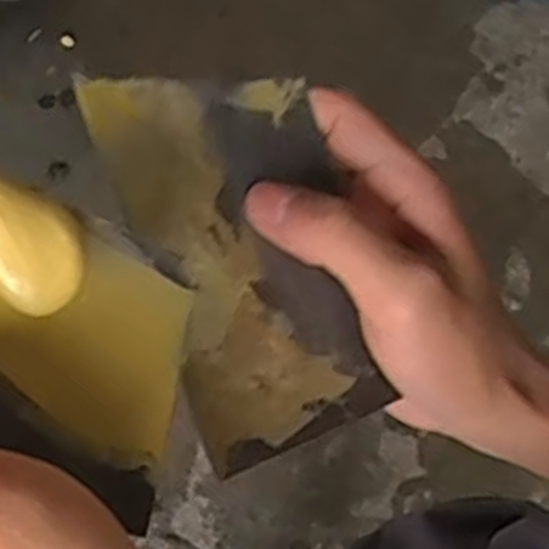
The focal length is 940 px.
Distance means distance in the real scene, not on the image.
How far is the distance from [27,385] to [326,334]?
12.4 cm

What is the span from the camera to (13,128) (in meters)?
1.453

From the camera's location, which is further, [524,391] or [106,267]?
[524,391]

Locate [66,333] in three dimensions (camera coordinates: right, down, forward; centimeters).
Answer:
(-5.1, 1.5, 22.6)

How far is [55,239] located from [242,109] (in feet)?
0.381

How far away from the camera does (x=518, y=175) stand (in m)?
1.621

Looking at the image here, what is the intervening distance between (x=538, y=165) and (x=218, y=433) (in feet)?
4.686

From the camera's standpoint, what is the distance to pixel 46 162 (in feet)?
4.871

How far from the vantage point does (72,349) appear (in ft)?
0.748

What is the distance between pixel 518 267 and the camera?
1.530 m

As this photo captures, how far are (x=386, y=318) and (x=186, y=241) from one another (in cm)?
6.7

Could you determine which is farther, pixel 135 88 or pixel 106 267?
pixel 135 88

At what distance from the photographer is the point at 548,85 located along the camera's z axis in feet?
5.514

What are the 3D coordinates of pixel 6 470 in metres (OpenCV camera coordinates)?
(-0.055, 0.040, 0.187)

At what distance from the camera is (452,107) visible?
1.708 metres

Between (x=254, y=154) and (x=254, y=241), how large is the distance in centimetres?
2.9

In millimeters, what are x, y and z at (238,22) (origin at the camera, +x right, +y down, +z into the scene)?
(-63, -434, 1603)

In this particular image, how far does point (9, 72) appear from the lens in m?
1.495

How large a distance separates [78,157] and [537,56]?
82.3cm

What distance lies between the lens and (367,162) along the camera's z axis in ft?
1.042
